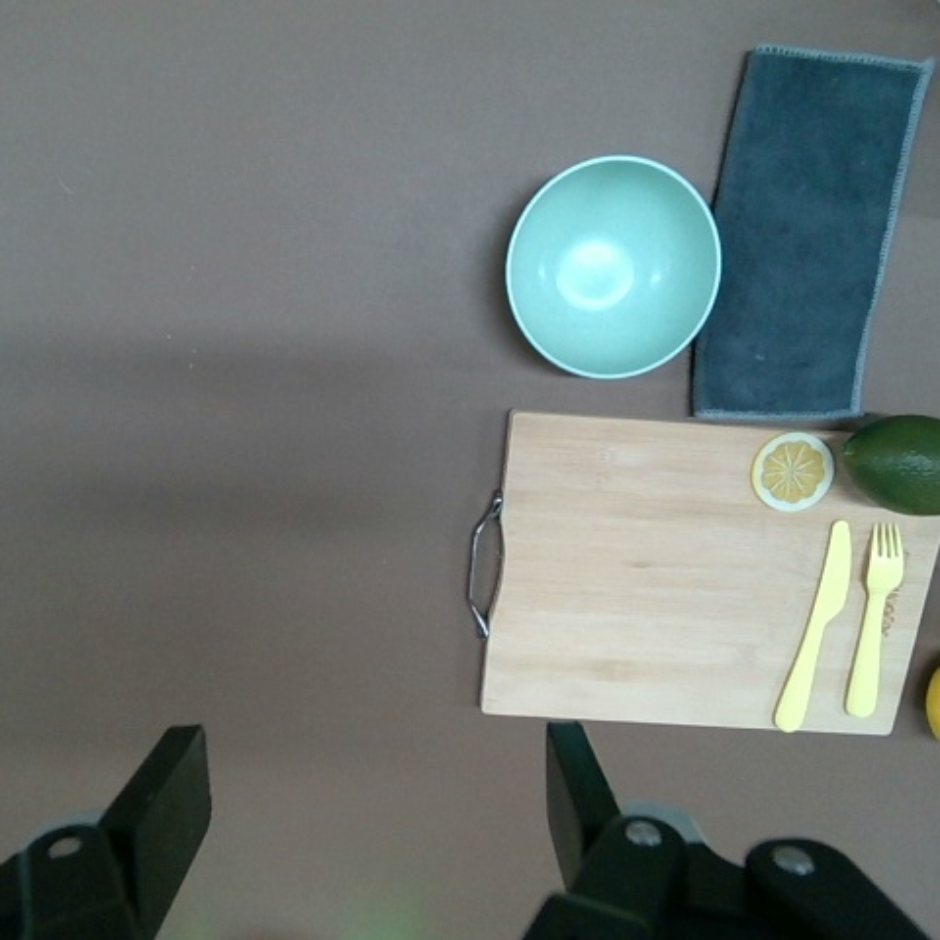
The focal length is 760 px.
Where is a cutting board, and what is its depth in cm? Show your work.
Pixel: (655, 592)
Edge pixels: (503, 562), (927, 588)
Span in the image = sqrt((927 - 503)**2 + (588 - 562)**2) = 425 px
Actual span ~ 32.5 cm
Distance from the camera = focal length * actual span / span in the image = 760 * 32.5 / 425 = 58.1 cm
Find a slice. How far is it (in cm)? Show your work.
Pixel: (796, 469)
Edge pixels: (752, 471), (833, 471)
Span in the image = 833 - 752 = 81 px
Actual span ~ 5.8 cm
Distance from the camera = focal length * actual span / span in the image = 760 * 5.8 / 81 = 54.4 cm
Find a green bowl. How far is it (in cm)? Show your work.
Pixel: (611, 263)
Edge pixels: (612, 157), (612, 378)
Span in the image = 378 - 157 = 221 px
Actual span ~ 13.5 cm
Distance from the camera = focal length * actual span / span in the image = 760 * 13.5 / 221 = 46.4 cm
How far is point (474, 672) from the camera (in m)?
0.58
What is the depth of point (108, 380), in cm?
52.7
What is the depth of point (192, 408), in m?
0.53
